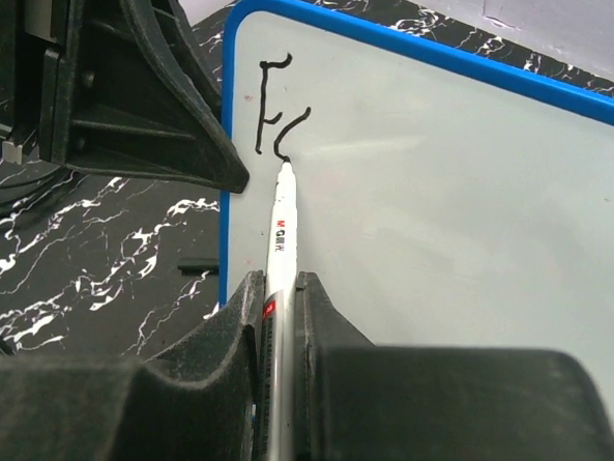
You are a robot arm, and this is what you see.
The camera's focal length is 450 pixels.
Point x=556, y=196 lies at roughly 0.145 m from the camera.
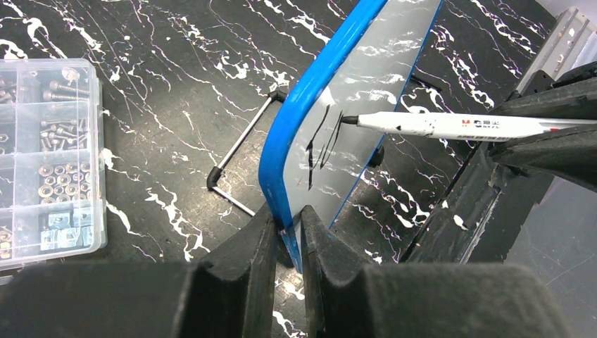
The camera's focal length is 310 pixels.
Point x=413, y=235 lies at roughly 0.402 m from the camera.
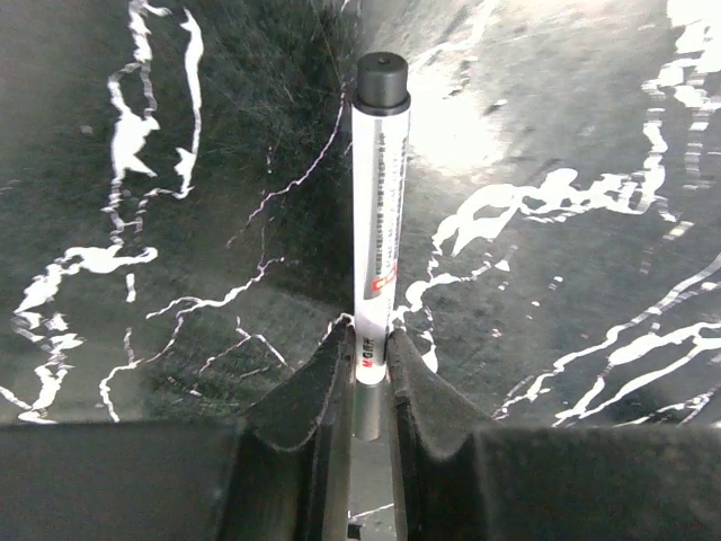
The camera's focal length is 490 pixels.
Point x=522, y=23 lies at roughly 0.103 m from the camera.
